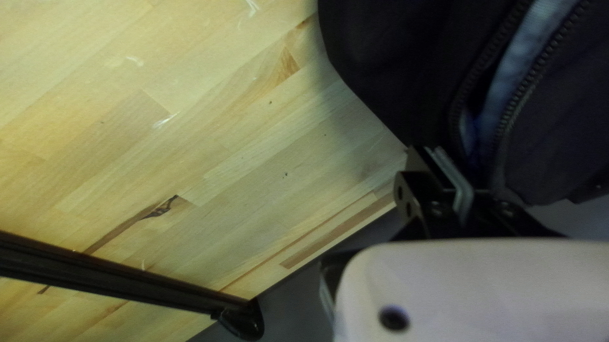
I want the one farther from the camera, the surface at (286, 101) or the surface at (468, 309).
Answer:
The surface at (286, 101)
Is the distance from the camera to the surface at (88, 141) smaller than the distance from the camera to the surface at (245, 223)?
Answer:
Yep
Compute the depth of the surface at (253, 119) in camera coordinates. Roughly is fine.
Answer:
Roughly 245 millimeters
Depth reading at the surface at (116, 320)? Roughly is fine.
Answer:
Roughly 364 millimeters
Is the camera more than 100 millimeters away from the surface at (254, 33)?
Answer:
Yep
